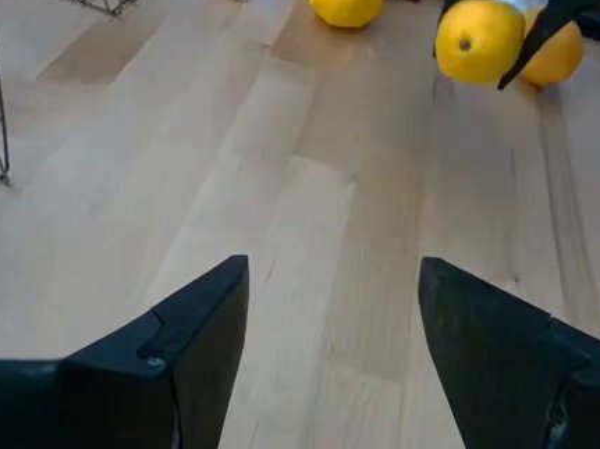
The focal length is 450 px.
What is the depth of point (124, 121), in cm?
31.1
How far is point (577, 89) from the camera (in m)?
0.436
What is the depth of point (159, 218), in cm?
26.9
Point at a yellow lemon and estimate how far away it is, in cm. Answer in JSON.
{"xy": [480, 32], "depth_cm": 26.7}
